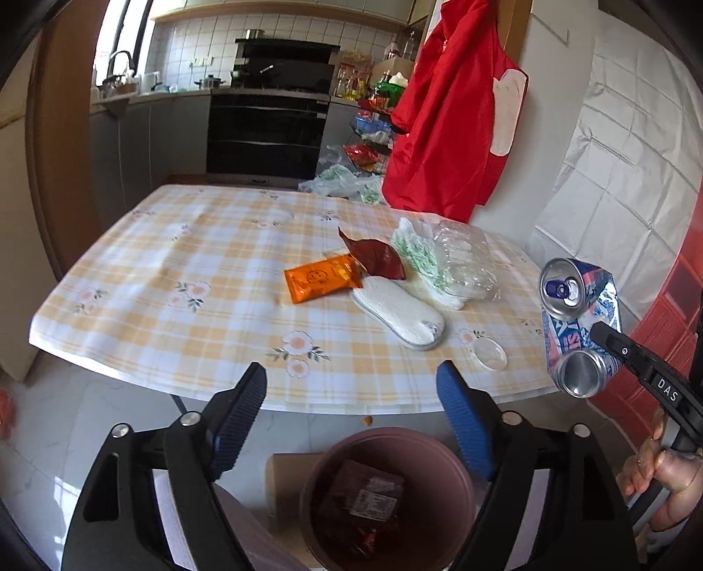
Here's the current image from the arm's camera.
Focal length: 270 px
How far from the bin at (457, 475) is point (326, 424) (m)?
0.475 m

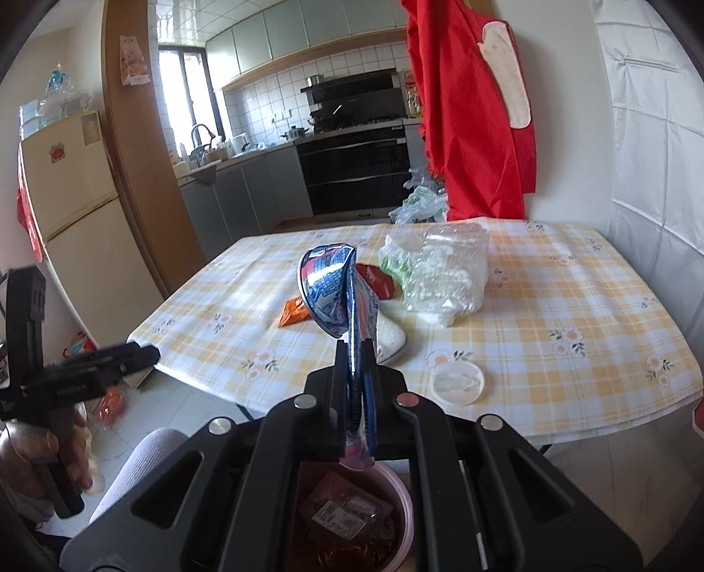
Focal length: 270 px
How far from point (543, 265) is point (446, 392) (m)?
0.363 m

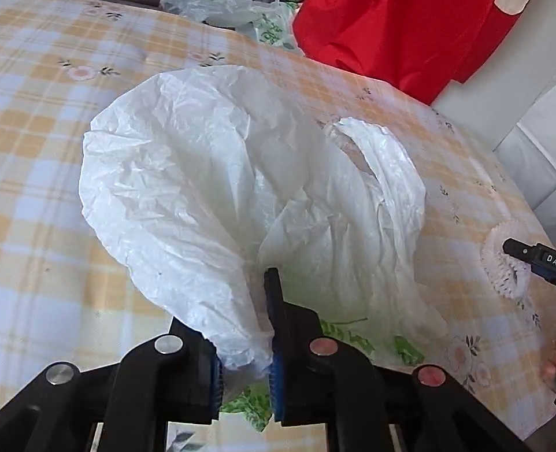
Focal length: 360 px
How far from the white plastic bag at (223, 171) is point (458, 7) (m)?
0.580 m

